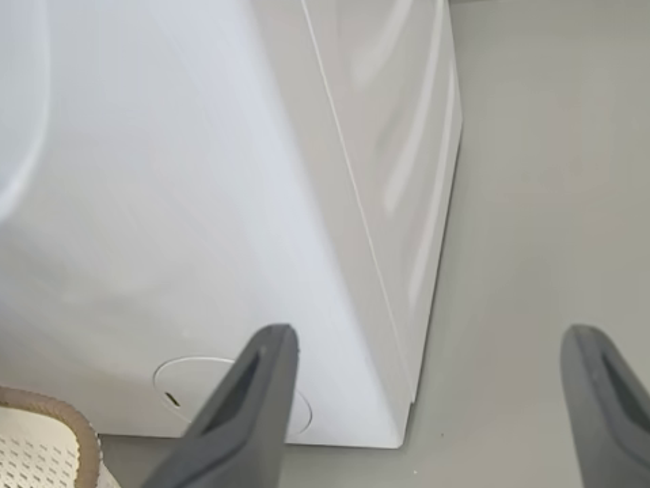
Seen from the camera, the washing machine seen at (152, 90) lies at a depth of 268 mm.
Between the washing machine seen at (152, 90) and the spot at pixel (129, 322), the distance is 171 mm.
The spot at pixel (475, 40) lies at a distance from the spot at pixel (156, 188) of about 675 mm.
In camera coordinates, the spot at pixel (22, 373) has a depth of 471 mm.
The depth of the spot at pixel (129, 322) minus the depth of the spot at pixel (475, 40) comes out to -476 mm.
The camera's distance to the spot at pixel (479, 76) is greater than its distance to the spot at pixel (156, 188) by 494 mm.
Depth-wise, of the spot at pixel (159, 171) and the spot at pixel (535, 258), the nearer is the spot at pixel (159, 171).
